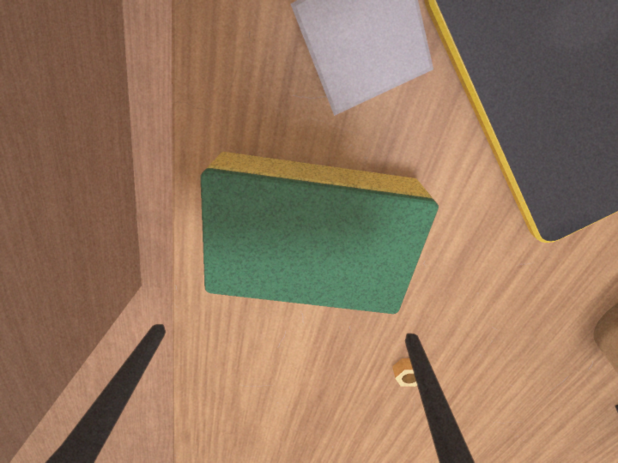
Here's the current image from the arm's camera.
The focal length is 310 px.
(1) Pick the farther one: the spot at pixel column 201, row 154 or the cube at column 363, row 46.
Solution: spot at pixel column 201, row 154
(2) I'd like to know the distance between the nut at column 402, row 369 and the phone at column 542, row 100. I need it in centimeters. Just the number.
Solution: 18.7
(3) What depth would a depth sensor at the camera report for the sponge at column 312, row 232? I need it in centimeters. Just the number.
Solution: 14.3
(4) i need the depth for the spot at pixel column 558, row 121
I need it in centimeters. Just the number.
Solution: 14.0
